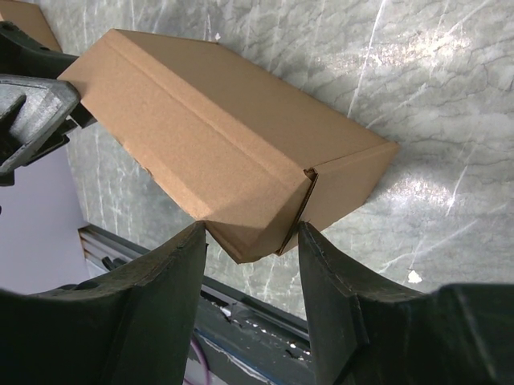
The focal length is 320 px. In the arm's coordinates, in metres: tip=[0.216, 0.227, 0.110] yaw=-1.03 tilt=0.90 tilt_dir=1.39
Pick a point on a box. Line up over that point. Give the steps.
Box: pixel (254, 156)
Spot straight below the gripper: (251, 229)
Offset right in the image: about -0.001 m
Offset up in the image: about 0.035 m
Image right, in the arm's axes = (cos(yaw), sin(yaw)) = (cos(-1.03), sin(-1.03)) = (0.515, -0.857)
Image up, in the arm's axes = (-sin(yaw), cos(yaw)) = (0.857, 0.515)
Move = offset right * image right + offset up * image up = -0.001 * (0.515, -0.857) + 0.035 * (0.857, 0.515) = (0.029, 0.019) m
Target = tip + move = (0.216, 0.227) + (0.029, 0.019) = (0.245, 0.246) m
Length of the move = sqrt(0.029^2 + 0.019^2) = 0.035 m
Already lined up (within 0.02 m)? 0.035 >= 0.02, so no
